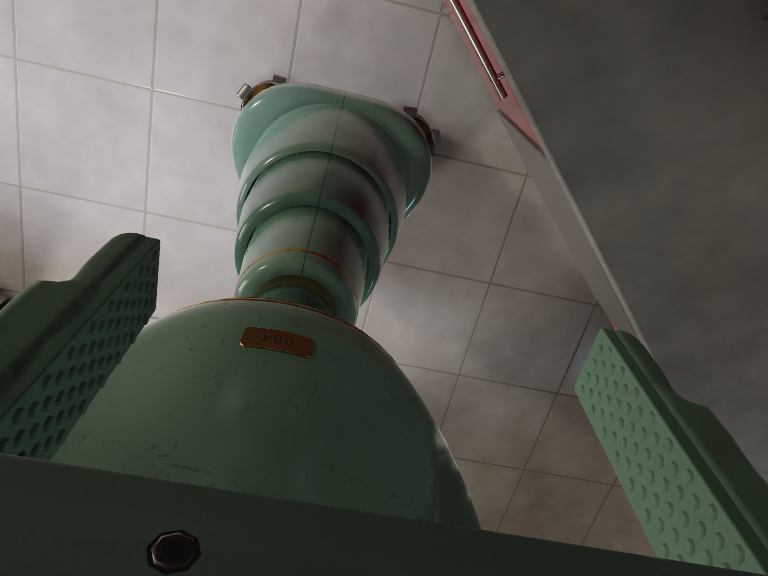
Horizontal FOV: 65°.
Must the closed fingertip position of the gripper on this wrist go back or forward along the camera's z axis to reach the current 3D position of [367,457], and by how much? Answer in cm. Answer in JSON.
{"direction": "forward", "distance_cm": 29.3}

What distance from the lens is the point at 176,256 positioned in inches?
69.10

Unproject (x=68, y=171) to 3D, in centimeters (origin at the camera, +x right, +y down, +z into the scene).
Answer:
(-86.4, -31.9, 164.0)

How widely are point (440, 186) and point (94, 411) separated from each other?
1.345 meters

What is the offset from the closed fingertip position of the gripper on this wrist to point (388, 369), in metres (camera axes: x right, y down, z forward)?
(0.005, 0.065, 0.380)

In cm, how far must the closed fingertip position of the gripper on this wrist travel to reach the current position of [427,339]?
175.0

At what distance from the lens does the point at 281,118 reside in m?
1.297

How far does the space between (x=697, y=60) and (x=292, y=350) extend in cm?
55.5

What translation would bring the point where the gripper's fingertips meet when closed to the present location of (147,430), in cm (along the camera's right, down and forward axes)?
(-16.4, 9.2, 26.5)

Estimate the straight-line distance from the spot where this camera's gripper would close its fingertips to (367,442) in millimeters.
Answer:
324

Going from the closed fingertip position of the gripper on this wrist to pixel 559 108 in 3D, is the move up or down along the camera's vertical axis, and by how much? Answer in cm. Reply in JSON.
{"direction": "up", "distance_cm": 21.6}

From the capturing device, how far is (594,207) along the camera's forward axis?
2.452 ft

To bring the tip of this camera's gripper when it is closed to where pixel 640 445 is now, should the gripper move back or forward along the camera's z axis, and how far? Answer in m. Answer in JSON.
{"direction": "back", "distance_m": 0.026}

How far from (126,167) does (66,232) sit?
280 mm

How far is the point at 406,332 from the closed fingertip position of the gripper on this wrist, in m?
1.732

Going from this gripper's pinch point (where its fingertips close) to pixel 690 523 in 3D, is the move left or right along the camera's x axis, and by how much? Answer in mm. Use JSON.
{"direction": "right", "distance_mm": 55}

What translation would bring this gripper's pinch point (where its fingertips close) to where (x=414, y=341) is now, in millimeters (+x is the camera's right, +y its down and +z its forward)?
(97, 161, 1740)

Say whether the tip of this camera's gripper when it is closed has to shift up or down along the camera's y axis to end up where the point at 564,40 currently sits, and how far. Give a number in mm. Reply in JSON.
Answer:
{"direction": "up", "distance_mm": 281}

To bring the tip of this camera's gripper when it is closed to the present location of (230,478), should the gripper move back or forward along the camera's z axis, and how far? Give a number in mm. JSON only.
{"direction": "forward", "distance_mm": 239}

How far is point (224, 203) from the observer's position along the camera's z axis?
168.5cm
